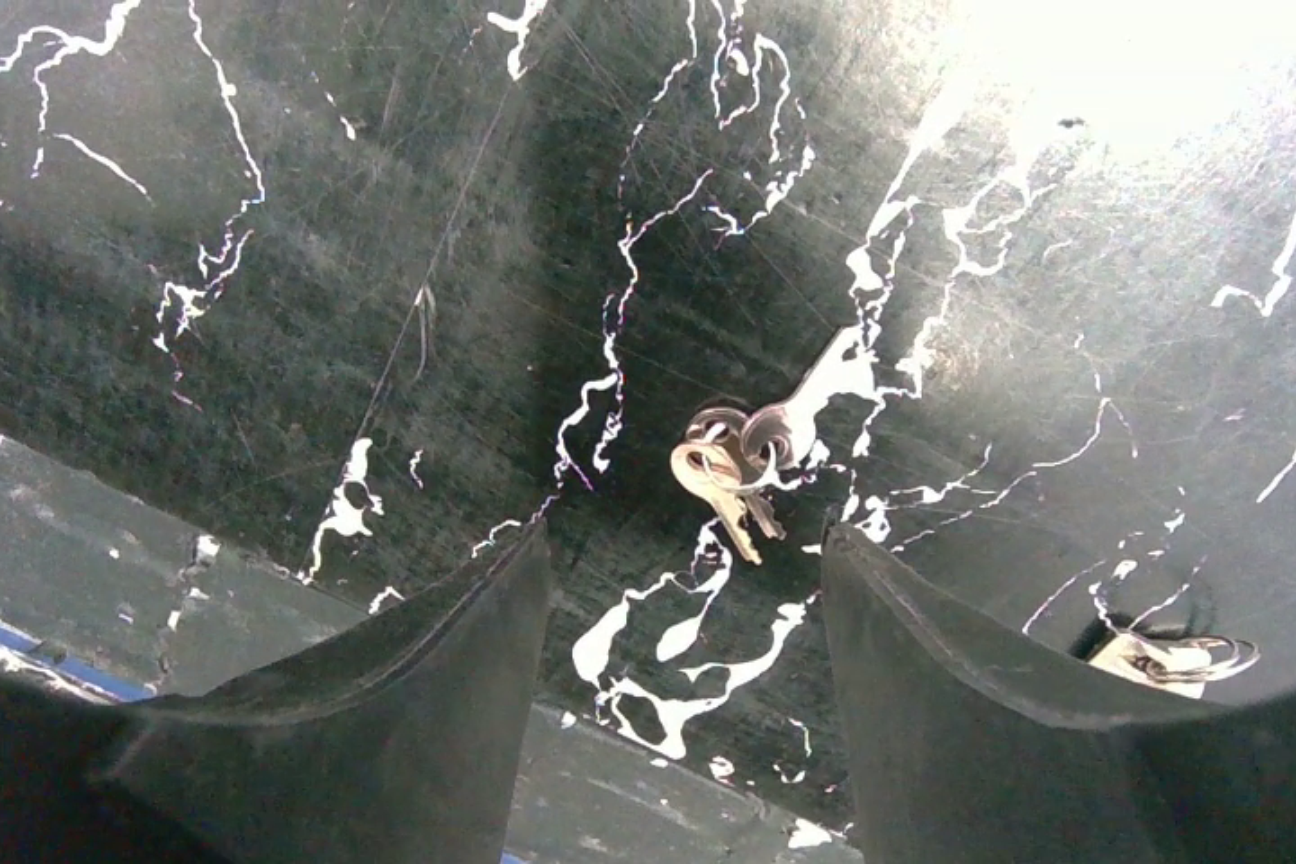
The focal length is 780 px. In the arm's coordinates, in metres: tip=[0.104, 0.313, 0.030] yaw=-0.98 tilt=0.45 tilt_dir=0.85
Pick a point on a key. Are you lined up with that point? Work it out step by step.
Key: at (778, 436)
Where the gripper would land: (691, 501)
Gap right in the image ≈ 0.018 m
Gap up in the image ≈ 0.016 m
Image right, in the arm's axes = (cos(yaw), sin(yaw)) = (cos(-0.98), sin(-0.98)) = (0.557, -0.830)
Image up, in the arm's axes = (-sin(yaw), cos(yaw)) = (0.830, 0.557)
Move = gap right × image right + gap up × image up = 0.018 × (0.557, -0.830) + 0.016 × (0.830, 0.557) = (0.023, -0.006) m
New position = tip + move = (0.104, 0.313) + (0.023, -0.006) = (0.127, 0.307) m
Distance to move = √(0.023² + (-0.006)²) = 0.024 m
Lined up (within 0.02 m)? 0.024 ≥ 0.02, so no
